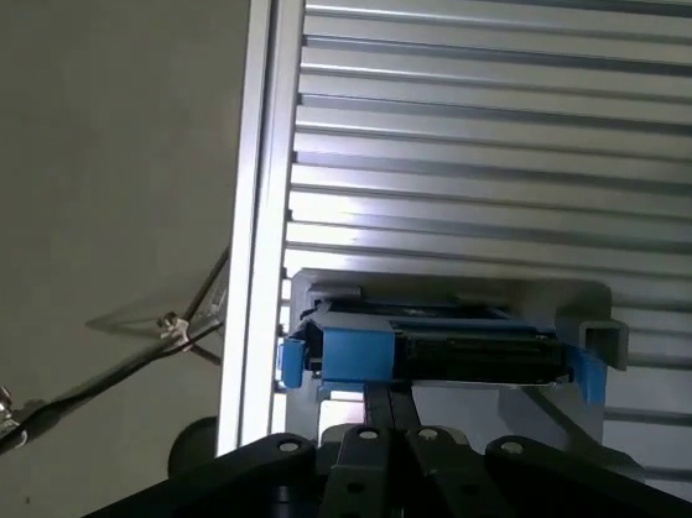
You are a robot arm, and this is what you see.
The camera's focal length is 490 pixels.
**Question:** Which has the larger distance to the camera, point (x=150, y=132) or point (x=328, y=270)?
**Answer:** point (x=150, y=132)

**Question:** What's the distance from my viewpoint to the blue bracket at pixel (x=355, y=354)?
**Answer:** 176 mm

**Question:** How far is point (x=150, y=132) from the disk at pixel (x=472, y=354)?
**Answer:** 1134 mm

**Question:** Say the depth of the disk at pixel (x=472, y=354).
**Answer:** 181 mm

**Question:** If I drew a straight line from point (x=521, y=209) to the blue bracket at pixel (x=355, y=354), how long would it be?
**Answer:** 204 mm

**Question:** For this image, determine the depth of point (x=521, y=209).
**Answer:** 328 mm

